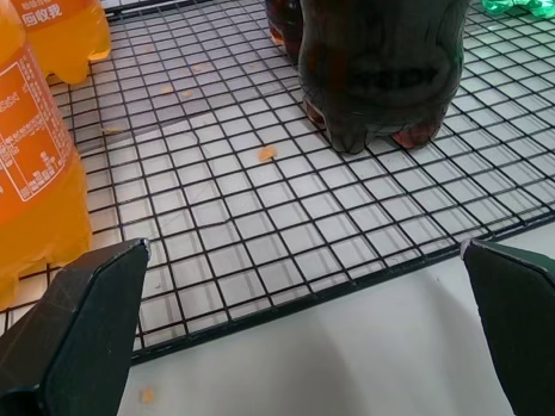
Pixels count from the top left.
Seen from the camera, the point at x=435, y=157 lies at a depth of 8 inches.
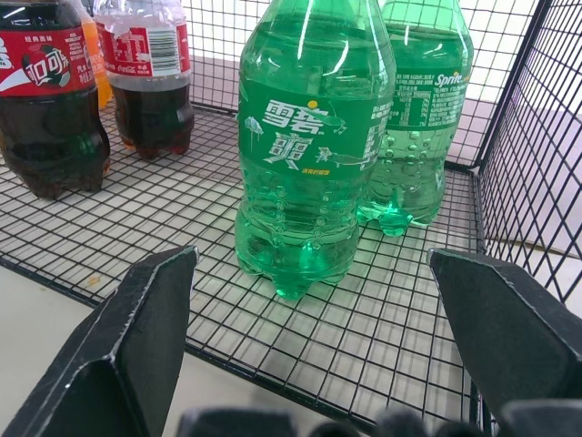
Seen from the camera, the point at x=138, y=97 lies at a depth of 11 inches.
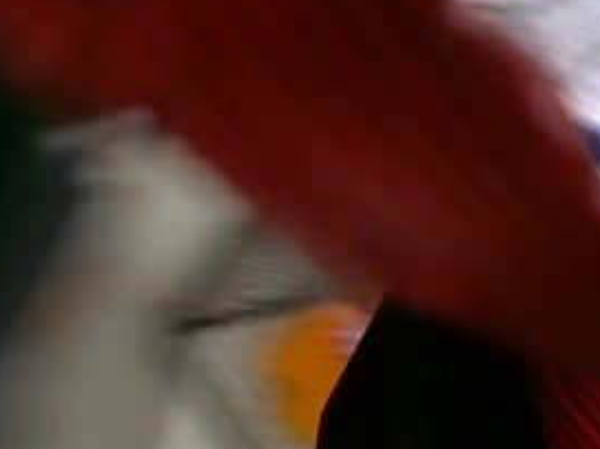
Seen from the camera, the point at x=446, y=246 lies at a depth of 3 inches.
